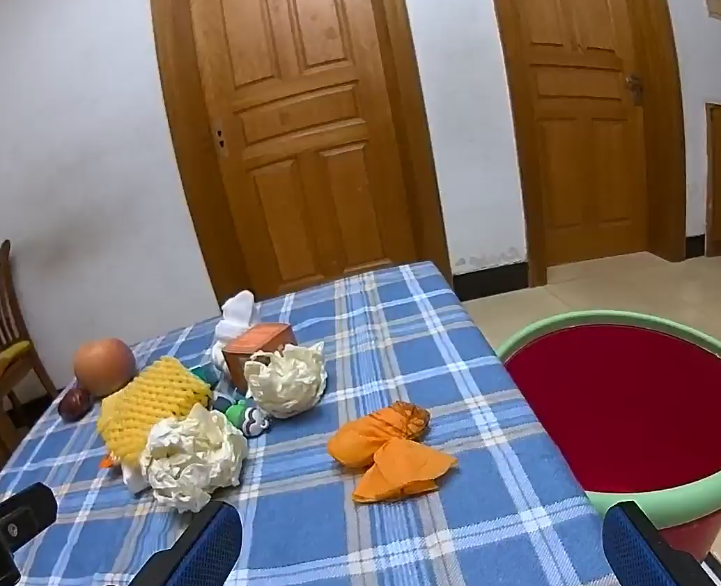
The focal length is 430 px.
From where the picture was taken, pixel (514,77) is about 1.543 m away.
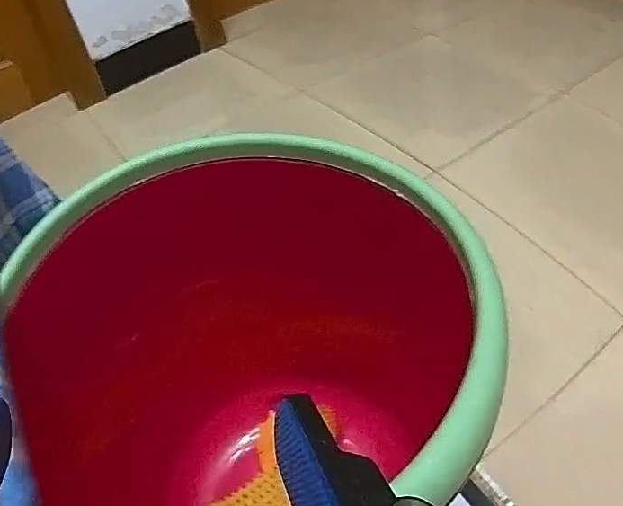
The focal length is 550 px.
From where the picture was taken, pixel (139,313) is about 0.339 m away.
